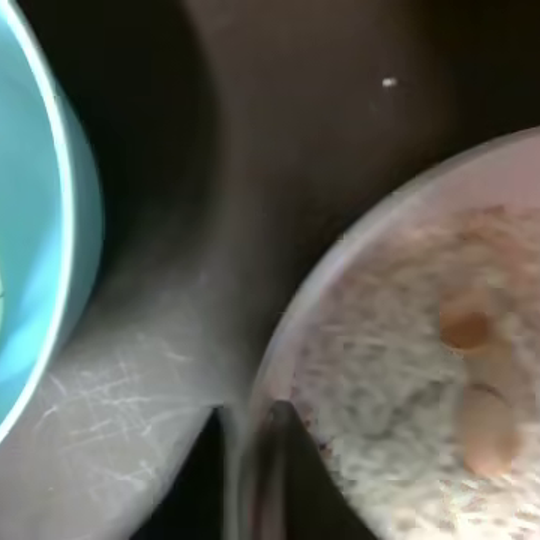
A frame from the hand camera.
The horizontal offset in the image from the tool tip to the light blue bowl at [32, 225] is 5.4 centimetres left.
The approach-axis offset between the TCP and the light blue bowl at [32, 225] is 4.5 centimetres.
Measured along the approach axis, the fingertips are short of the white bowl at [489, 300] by 3.1 centimetres.
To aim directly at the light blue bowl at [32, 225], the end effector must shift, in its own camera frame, up.
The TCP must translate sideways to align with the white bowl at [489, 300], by 5.9 centimetres right.
